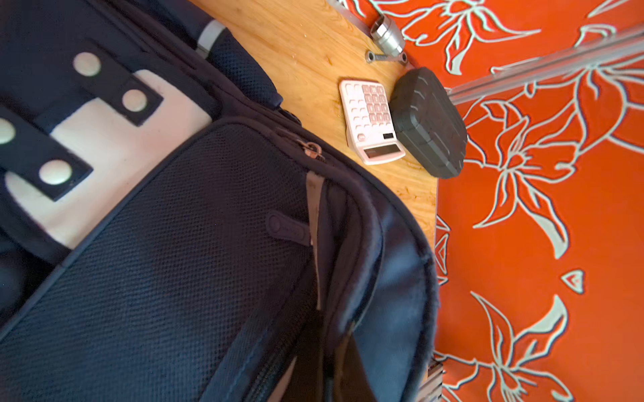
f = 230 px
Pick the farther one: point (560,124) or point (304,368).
point (560,124)
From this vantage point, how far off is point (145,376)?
4.6 inches
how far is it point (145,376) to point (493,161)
28.9 inches
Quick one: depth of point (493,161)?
23.4 inches
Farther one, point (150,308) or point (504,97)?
point (504,97)
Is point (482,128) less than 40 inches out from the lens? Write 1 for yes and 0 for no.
1
